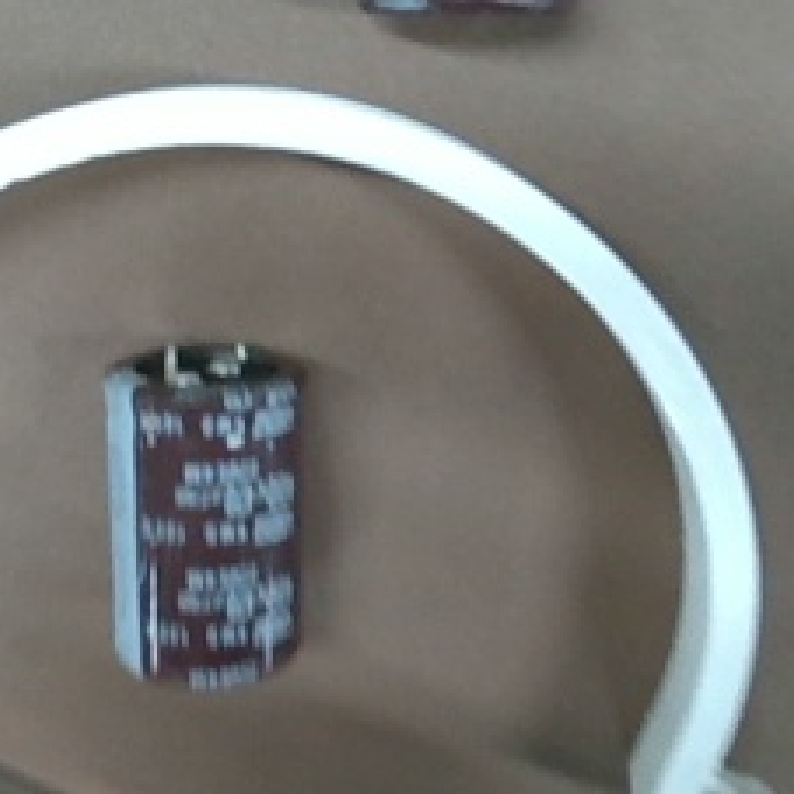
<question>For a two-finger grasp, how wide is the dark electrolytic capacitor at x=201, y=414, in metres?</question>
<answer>0.027 m</answer>
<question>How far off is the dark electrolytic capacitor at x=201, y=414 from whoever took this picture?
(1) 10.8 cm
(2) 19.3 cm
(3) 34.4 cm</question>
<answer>(2)</answer>
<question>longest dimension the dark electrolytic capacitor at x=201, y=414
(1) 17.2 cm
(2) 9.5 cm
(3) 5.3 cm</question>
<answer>(3)</answer>
